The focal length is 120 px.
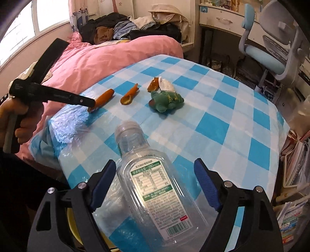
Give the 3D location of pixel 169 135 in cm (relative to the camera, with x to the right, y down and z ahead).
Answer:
(2.4, 0.8, 19.4)

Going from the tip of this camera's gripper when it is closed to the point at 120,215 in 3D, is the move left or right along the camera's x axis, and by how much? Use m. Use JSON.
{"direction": "left", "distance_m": 0.045}

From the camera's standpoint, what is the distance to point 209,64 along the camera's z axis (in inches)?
40.10

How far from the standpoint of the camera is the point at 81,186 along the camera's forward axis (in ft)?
0.224

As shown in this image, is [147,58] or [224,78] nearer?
[224,78]

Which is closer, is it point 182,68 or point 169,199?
point 169,199

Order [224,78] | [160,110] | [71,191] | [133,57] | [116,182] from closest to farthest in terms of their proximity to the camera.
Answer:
[71,191] → [116,182] → [160,110] → [224,78] → [133,57]

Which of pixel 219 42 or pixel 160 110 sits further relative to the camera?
pixel 219 42

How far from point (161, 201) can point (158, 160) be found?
0.039m

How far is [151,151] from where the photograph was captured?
0.119 m

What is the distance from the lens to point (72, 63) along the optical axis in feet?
1.308

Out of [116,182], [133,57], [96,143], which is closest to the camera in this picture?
[116,182]

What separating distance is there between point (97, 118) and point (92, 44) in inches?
41.61

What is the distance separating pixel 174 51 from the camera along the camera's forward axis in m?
0.504

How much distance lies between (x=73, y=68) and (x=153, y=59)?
31.9cm

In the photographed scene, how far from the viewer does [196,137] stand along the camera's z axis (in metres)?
0.189

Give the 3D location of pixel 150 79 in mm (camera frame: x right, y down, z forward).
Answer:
(-13, -137, 304)

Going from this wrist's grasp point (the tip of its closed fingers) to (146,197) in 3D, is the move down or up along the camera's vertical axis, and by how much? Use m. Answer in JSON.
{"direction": "down", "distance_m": 0.021}

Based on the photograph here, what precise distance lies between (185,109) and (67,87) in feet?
1.112

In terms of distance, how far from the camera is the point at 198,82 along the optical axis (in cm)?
29.3

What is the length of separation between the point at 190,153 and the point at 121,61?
1.286 feet

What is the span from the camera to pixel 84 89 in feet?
0.977

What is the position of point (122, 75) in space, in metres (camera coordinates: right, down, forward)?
(-0.098, -0.169, 0.329)

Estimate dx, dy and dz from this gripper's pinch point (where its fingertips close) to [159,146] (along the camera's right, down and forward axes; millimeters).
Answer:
(6, -12, 54)

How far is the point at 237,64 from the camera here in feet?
3.023

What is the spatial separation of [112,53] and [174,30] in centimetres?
58.9

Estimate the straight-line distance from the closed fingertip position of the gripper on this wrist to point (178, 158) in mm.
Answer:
52
